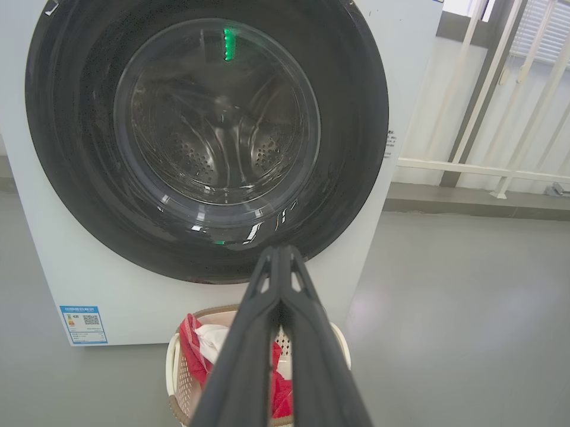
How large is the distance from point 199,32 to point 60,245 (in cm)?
39.3

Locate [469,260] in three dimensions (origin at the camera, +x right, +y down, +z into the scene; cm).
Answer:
(69.5, 17.8, 108.6)

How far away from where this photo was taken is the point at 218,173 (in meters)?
0.50

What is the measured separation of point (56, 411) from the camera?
0.47 m

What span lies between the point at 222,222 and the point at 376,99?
1.028 ft

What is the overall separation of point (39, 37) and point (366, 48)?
0.38 meters

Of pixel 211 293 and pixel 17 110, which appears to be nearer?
pixel 17 110

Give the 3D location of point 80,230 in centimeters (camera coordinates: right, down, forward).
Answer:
(-32.5, 2.7, 44.9)

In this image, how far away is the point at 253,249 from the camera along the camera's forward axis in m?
0.49

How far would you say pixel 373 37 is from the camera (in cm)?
35.3

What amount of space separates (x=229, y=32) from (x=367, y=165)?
0.858 feet

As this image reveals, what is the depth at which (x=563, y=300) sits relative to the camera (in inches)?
36.29

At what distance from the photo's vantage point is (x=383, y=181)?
0.50m

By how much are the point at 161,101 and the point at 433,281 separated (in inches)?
36.76

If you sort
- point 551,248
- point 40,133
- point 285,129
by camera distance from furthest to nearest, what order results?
point 551,248 > point 285,129 > point 40,133

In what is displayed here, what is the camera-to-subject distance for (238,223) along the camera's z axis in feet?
1.67

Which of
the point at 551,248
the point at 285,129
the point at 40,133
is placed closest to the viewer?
the point at 40,133

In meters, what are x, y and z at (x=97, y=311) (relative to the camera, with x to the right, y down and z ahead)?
(-0.350, 0.183, 0.529)

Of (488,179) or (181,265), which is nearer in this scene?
(181,265)

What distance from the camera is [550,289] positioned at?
3.189 feet

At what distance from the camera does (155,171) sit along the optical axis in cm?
46.8

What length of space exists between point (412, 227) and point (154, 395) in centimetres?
115.3

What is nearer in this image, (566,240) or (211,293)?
(211,293)
